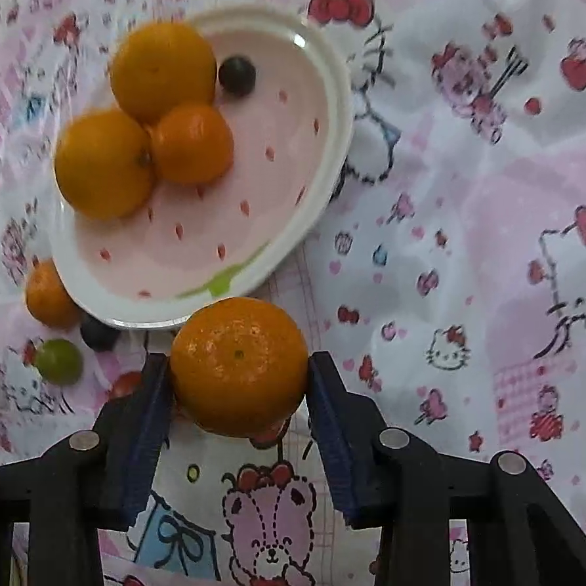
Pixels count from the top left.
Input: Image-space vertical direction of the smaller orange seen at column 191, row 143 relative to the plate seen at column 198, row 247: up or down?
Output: Up
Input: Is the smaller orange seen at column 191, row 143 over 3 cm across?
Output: Yes
